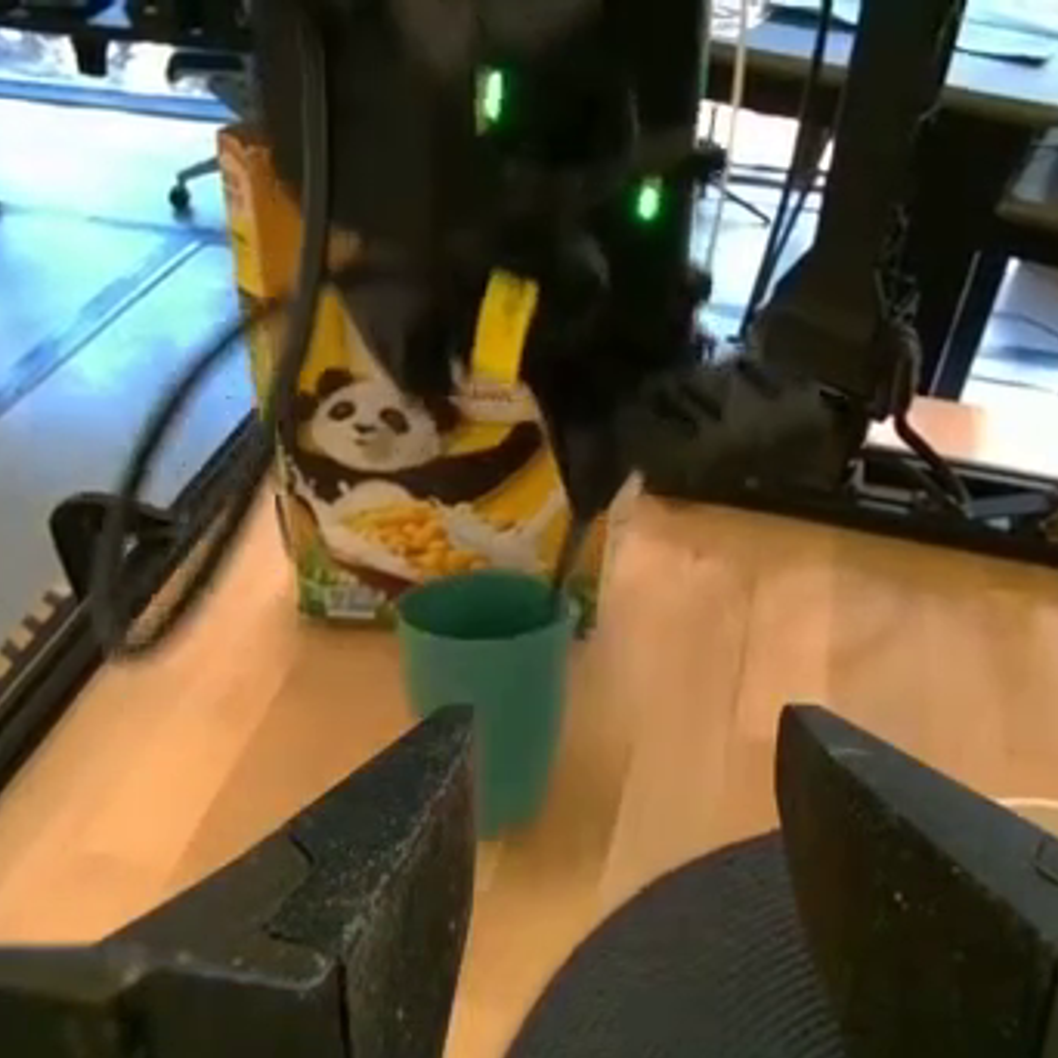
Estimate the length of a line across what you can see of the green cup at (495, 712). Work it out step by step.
Real size ≈ 11.8 cm
Opposite edges: (482, 574), (507, 826)
Apparent size = √((507 − 482)² + (826 − 574)²) = 253 px
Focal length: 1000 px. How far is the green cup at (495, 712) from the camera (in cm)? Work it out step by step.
Distance = focal length × real size / apparent size = 1000 × 11.8 / 253 = 46.6 cm
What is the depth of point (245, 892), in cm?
6.5
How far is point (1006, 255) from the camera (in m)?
0.93
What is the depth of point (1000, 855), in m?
0.07
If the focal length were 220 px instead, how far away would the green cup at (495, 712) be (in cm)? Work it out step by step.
Distance = focal length × real size / apparent size = 220 × 11.8 / 253 = 10.3 cm
